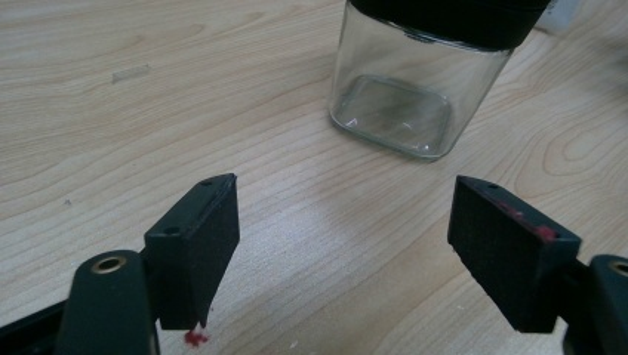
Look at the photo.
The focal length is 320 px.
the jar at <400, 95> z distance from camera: 0.149 meters
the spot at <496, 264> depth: 0.077 meters
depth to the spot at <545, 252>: 0.064 meters
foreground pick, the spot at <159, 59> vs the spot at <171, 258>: The spot at <171, 258>
